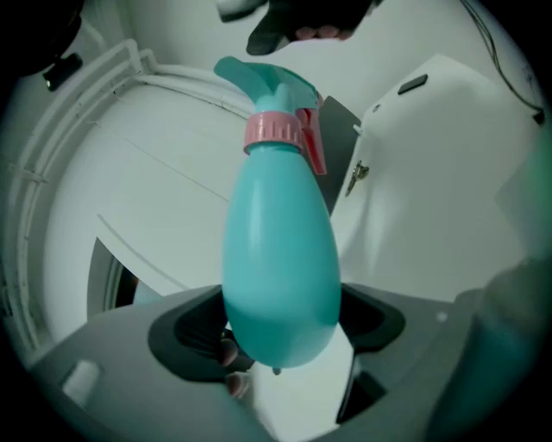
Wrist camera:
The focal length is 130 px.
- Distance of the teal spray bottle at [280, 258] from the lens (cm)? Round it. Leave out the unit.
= 6
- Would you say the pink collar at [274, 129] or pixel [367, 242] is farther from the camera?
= pixel [367, 242]
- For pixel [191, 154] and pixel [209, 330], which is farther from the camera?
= pixel [191, 154]
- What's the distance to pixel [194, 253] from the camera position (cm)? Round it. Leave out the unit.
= 52
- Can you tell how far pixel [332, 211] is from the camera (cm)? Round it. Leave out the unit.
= 45
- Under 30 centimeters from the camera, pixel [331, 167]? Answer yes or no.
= no
